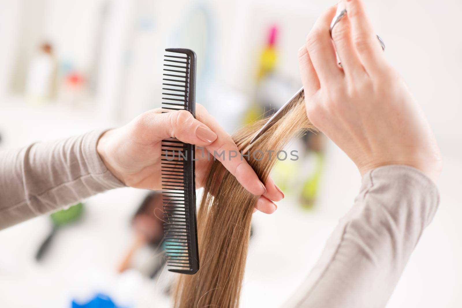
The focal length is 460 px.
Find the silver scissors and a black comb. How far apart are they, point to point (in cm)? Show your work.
Silver scissors: pixel (301, 90), depth ≈ 32.1 cm
Black comb: pixel (180, 167), depth ≈ 36.7 cm
Difference across the image ≈ 10.5 cm
Depth difference = 36.7 - 32.1 = 4.6 cm
Distance = √(difference across the image² + depth difference²) = √(10.5² + 4.6²) = 11.5 cm
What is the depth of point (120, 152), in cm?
38.5
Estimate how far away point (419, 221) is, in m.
0.260
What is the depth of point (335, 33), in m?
0.275
